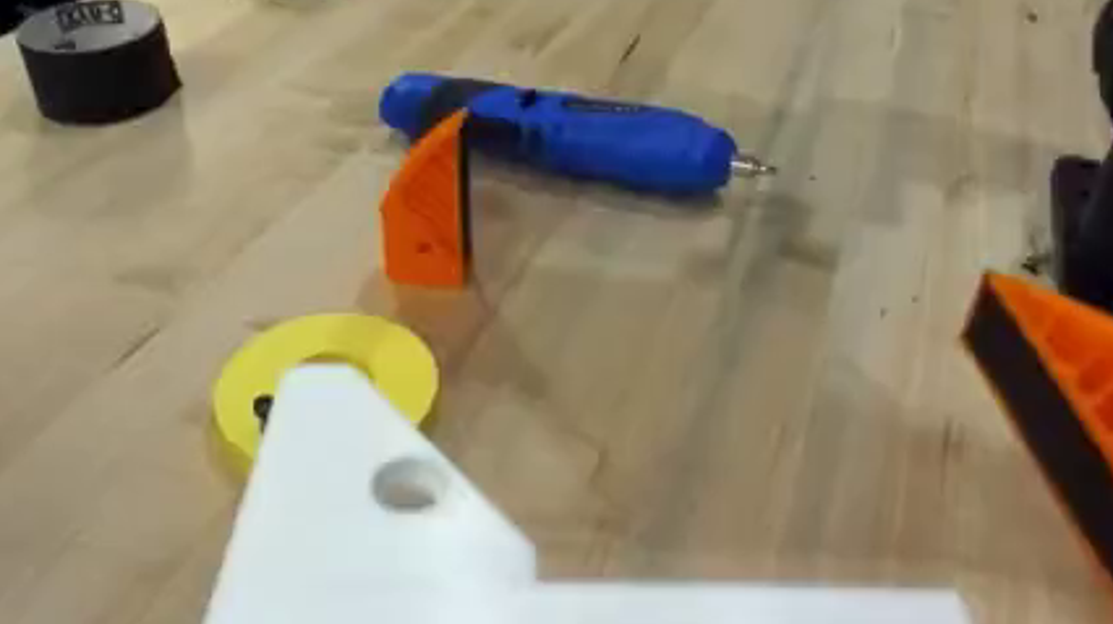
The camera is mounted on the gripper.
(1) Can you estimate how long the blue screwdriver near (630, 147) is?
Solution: 23.4 centimetres.
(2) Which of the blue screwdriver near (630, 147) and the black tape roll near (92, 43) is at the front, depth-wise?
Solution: The blue screwdriver is closer.
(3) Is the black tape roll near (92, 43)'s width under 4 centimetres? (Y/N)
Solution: N
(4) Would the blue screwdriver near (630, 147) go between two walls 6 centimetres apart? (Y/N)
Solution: Y
